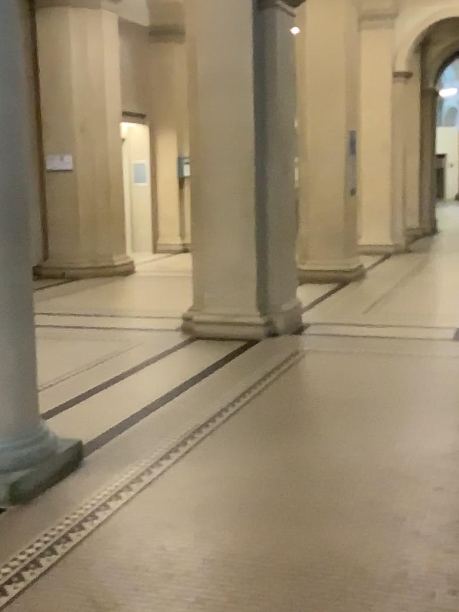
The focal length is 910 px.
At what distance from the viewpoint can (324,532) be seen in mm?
3870

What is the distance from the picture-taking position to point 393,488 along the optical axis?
14.3 feet

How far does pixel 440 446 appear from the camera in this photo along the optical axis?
4917 millimetres

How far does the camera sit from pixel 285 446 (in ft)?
16.4

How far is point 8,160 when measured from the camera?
14.3ft

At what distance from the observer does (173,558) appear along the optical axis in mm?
3657
